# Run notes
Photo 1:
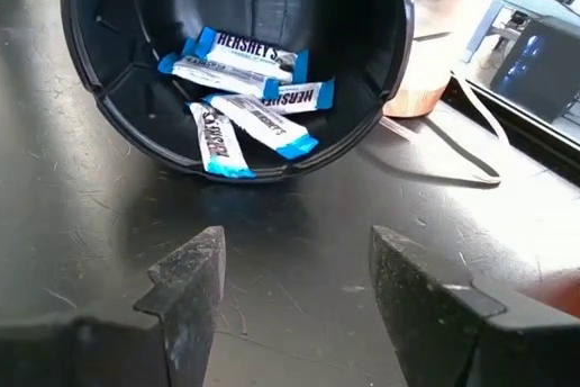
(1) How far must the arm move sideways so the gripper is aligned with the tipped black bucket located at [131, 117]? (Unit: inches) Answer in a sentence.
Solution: The side-to-side move that centers the gripper on the tipped black bucket located at [131, 117] is 3.6 inches left.
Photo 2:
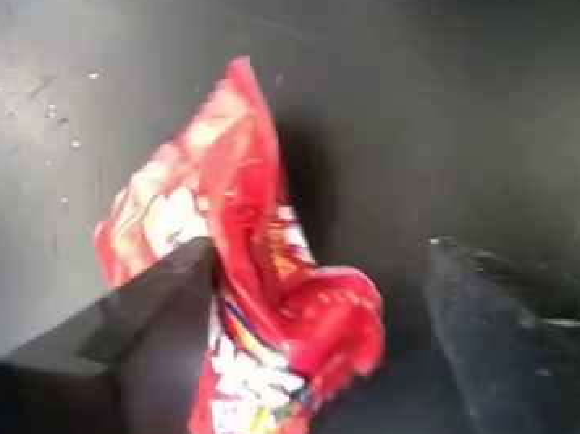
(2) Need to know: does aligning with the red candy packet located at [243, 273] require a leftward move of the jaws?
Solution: yes
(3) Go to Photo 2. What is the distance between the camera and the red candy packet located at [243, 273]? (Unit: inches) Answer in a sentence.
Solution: The distance from the camera to the red candy packet located at [243, 273] is 3.9 inches.
